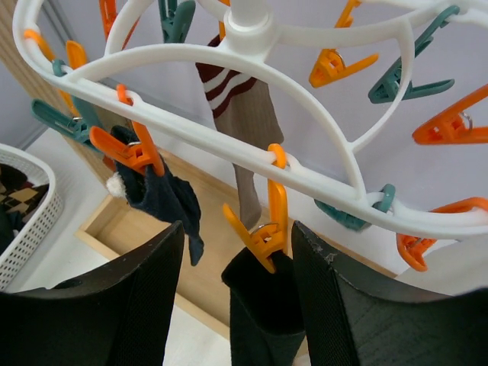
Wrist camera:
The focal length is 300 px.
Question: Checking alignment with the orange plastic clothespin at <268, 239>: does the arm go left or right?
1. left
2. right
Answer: 2. right

